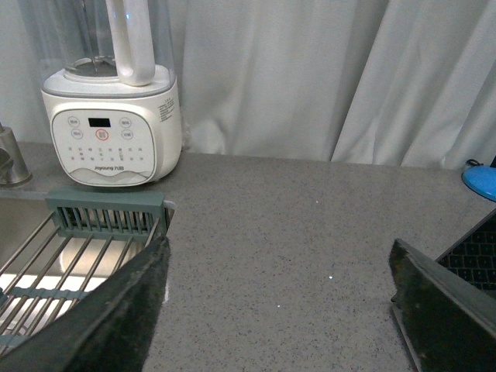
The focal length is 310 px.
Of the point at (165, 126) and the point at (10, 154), the point at (165, 126) is higher.
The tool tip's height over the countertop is 9.6 in.
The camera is 12.4 in above the countertop.
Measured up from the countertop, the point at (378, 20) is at 11.1 in.
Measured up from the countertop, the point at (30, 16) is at 10.3 in.
